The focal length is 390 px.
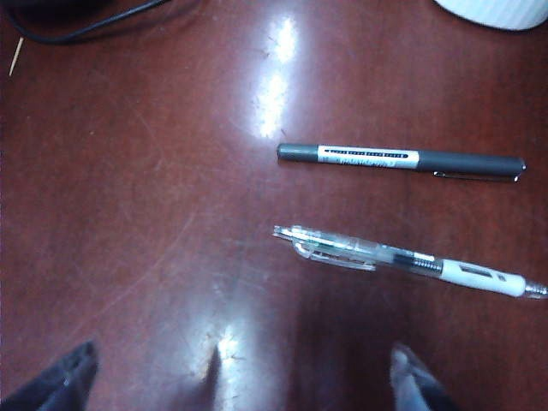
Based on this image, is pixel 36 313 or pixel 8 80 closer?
pixel 36 313

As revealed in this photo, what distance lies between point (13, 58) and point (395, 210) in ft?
0.854

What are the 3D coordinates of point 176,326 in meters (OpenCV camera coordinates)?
(-0.053, 0.060, 0.196)

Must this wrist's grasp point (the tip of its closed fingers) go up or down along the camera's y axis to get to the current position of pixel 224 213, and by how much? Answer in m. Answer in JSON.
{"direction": "up", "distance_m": 0.034}

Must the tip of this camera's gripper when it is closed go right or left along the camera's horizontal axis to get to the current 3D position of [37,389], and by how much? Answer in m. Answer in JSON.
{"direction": "left", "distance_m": 0.040}

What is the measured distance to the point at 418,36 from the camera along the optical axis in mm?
255

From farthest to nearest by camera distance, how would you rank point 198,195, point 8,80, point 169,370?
point 8,80
point 198,195
point 169,370

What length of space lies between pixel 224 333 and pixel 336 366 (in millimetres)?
57

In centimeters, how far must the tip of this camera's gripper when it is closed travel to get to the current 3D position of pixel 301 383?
10.5

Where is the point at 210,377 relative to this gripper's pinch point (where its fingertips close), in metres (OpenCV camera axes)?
(-0.025, 0.044, 0.094)

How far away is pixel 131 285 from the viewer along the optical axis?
0.667 ft

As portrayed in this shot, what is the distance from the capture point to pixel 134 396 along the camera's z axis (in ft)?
0.611

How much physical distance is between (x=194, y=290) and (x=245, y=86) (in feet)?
0.422

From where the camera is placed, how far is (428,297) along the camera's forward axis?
199 millimetres

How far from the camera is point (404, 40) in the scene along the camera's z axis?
0.254 m

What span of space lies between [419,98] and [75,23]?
0.757ft

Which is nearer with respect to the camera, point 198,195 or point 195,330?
point 195,330

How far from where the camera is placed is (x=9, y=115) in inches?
9.39

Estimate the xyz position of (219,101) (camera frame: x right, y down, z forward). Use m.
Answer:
(-0.038, -0.065, 0.240)

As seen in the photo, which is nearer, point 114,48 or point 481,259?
point 481,259

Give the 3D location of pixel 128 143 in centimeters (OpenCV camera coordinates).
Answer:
(-9.1, -3.7, 23.1)

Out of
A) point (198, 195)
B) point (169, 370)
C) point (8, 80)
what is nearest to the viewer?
point (169, 370)

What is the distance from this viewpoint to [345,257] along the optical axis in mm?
203

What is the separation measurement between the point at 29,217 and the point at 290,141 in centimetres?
15.2

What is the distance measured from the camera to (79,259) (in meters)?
0.208

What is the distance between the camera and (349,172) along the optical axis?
0.732ft

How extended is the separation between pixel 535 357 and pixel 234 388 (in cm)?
14.7
